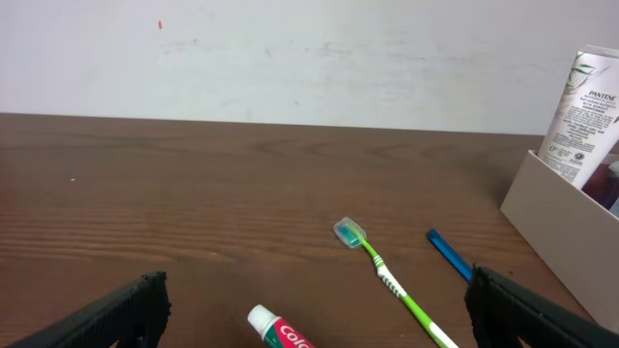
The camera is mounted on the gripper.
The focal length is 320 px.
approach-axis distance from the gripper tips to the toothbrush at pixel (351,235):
8.3 inches
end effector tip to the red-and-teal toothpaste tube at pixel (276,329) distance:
6.4 inches
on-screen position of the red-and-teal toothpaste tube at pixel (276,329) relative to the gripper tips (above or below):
below
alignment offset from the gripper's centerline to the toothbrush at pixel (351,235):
1.7 inches to the right, then 5.5 inches down
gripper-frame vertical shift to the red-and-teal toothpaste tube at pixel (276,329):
5.3 inches down
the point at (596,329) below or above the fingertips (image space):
below
